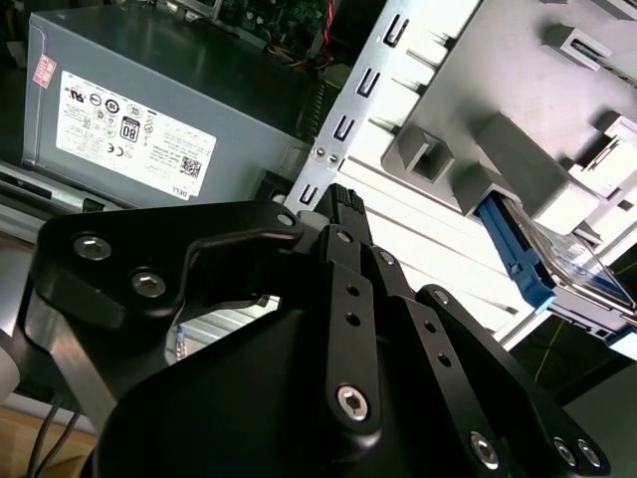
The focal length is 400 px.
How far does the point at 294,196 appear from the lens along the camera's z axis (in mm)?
198

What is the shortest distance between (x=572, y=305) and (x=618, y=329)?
4.2 centimetres

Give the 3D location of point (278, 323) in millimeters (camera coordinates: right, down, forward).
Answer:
(-8, 19, 85)

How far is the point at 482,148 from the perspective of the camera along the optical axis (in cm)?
33.6

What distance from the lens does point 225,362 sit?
7.0 centimetres

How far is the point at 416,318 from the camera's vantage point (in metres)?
0.095

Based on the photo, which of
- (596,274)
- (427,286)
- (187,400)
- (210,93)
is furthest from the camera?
(596,274)

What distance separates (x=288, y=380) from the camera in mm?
72

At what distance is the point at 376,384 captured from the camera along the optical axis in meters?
0.070

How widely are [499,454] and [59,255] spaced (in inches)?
3.28

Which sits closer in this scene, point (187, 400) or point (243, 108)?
point (187, 400)

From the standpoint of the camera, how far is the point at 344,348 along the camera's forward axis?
0.075 metres

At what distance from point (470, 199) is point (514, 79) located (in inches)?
4.04

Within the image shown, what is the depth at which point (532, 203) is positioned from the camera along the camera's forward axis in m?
0.233

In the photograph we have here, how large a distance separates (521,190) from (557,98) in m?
0.127

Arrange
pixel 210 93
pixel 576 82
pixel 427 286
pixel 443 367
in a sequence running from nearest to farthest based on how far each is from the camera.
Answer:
pixel 443 367 → pixel 427 286 → pixel 210 93 → pixel 576 82

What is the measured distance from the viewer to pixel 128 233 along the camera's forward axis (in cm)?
8.1

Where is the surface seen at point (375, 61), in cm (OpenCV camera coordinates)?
(2.4, -7.2, 16.0)

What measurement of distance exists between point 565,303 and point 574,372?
1.791m

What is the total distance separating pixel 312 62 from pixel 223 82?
11.1 centimetres

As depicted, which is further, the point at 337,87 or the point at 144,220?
the point at 337,87

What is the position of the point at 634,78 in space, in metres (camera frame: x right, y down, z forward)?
(0.248, -0.124, 0.304)

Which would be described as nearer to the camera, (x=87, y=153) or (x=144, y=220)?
(x=144, y=220)
